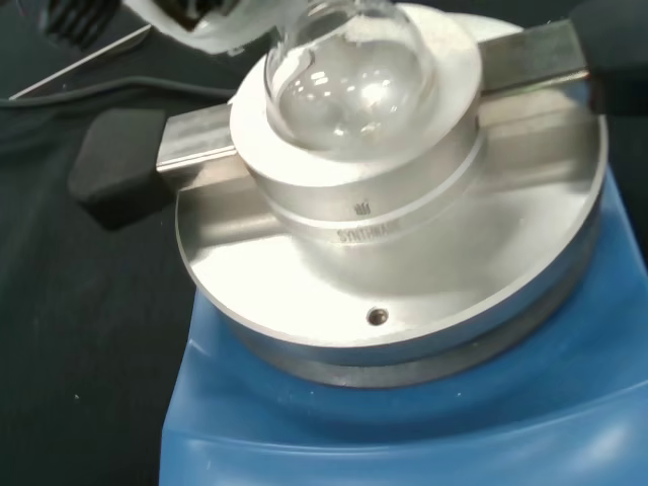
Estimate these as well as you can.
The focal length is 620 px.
Could you estimate how far the point at column 595, row 161 is from the camera? Report lengths in inches. Roughly is fine.
Answer: Roughly 7 inches
Please report the distance between the lens and the point at column 388, row 230. Report lengths in inches. Roughly is fine.
Answer: Roughly 7 inches
Depth reading at the point at column 282, row 282? Report lengths in inches. Roughly is fine.
Answer: Roughly 7 inches
What's the z-distance of the point at column 453, row 23 from the camera? Report lengths in inches. Roughly is fine.
Answer: Roughly 7 inches
Identify whichever of the point at column 43, row 438 and the point at column 239, row 135 lies farther from the camera.
Answer: The point at column 43, row 438
